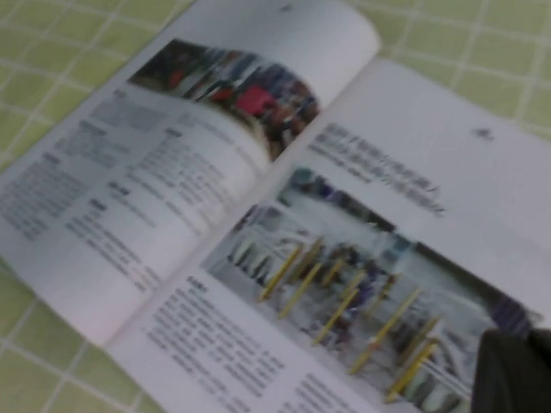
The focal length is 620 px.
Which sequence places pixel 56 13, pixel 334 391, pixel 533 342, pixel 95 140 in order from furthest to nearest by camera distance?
pixel 56 13, pixel 95 140, pixel 334 391, pixel 533 342

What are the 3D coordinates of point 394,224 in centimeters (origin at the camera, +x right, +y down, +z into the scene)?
(7.6, 1.1, 39.8)

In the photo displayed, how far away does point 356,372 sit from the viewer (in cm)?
35.1

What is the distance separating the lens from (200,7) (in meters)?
0.539

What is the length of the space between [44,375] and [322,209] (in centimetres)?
20.2

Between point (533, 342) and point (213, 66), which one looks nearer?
point (533, 342)

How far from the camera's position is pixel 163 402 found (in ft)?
1.179

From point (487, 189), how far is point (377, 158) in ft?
0.242

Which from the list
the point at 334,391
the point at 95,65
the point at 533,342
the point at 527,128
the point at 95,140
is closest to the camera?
the point at 533,342

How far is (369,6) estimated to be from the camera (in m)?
0.509

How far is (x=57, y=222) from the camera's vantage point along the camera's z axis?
42.8cm

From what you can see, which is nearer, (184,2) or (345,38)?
(345,38)

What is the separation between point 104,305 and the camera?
1.254 feet

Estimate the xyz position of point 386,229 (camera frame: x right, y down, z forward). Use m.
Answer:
(0.071, 0.015, 0.396)

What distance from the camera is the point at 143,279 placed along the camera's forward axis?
0.394 m

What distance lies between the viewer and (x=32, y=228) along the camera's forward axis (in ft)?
1.422

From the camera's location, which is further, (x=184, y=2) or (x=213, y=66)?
(x=184, y=2)

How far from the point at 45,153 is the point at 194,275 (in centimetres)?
16.5

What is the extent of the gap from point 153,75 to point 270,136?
12.8 cm

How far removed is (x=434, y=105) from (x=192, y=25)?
0.717ft

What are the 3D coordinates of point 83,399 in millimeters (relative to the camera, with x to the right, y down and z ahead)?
(-114, 114, 369)

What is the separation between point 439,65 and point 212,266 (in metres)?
0.227

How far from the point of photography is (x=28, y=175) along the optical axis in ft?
1.518
